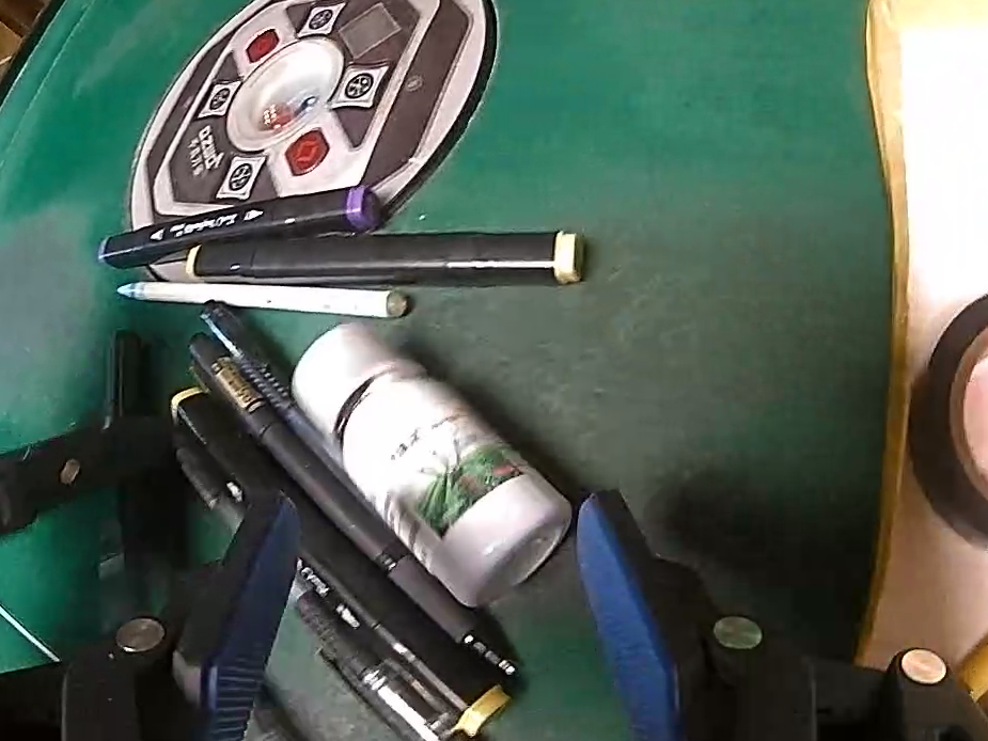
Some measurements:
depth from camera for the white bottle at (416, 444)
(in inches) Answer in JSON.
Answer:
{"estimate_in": 6.2}
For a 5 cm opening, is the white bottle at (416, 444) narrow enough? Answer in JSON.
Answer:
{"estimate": true}
